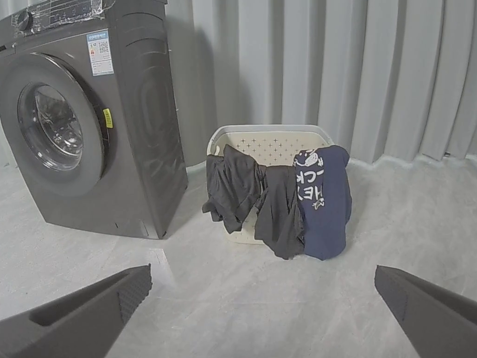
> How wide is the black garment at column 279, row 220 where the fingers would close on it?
About 11.9 cm, judging by the image.
